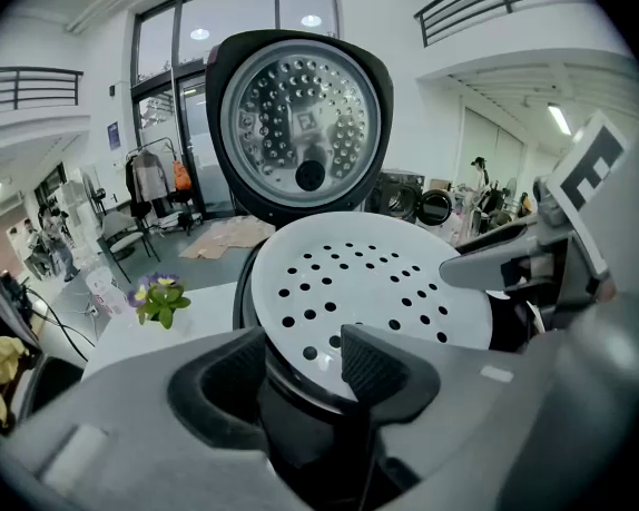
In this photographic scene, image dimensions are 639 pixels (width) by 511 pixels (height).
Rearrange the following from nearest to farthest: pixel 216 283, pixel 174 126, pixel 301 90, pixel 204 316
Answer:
pixel 301 90 < pixel 204 316 < pixel 216 283 < pixel 174 126

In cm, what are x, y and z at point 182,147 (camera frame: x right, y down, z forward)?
(-217.2, -172.3, 186.3)

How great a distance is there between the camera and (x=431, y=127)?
2136 mm

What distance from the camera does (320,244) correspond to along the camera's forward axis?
0.23 metres

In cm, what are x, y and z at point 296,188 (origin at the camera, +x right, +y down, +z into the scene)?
(-3.3, -9.8, 23.3)

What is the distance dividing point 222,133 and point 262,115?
0.05m

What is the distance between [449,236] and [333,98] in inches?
113.10

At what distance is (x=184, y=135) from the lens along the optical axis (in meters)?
1.81

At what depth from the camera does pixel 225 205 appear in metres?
2.63

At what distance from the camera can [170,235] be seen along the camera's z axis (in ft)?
7.13

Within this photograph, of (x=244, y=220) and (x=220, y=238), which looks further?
(x=244, y=220)

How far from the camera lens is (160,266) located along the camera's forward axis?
5.083 feet

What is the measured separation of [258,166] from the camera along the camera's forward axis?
0.631 ft

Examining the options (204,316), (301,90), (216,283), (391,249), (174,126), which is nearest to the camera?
(301,90)

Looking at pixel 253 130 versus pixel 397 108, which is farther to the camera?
pixel 397 108

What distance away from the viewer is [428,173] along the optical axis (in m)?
2.61

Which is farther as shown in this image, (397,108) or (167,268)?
(397,108)

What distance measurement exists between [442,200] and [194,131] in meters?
3.74

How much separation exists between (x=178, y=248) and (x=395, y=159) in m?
3.58

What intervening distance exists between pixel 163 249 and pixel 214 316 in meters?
2.53

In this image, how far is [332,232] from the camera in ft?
0.78

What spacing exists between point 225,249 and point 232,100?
81.08 inches

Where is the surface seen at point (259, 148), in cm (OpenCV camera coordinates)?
(-7.4, -13.5, 18.0)
